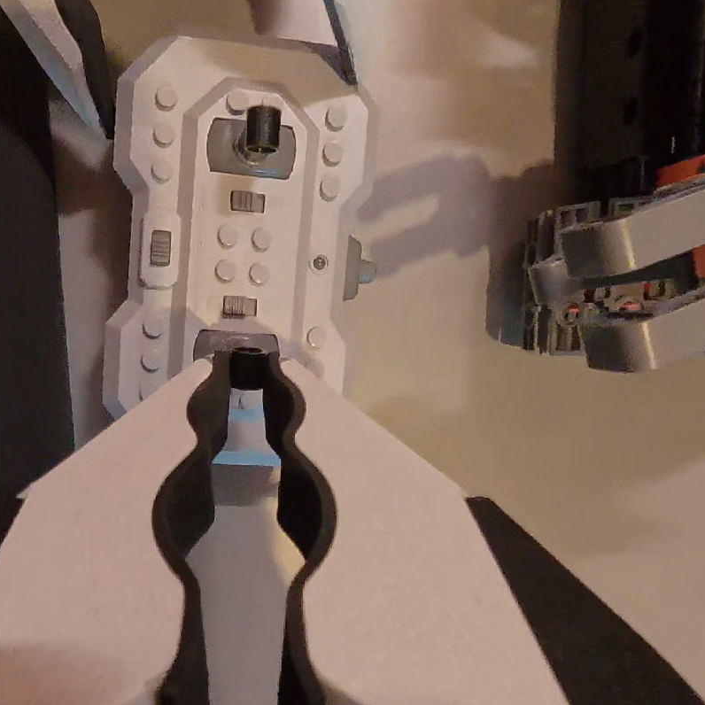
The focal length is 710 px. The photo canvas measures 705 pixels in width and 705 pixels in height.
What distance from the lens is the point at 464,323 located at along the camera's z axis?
0.745 ft

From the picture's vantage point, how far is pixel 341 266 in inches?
7.08

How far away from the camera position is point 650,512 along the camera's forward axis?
0.247 metres

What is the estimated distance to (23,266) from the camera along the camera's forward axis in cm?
17.5

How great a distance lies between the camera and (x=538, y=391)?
23.5 cm

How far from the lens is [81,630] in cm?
6.9

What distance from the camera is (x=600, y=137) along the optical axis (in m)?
0.213

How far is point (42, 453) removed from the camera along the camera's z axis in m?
0.178

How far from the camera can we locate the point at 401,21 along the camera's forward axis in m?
0.219
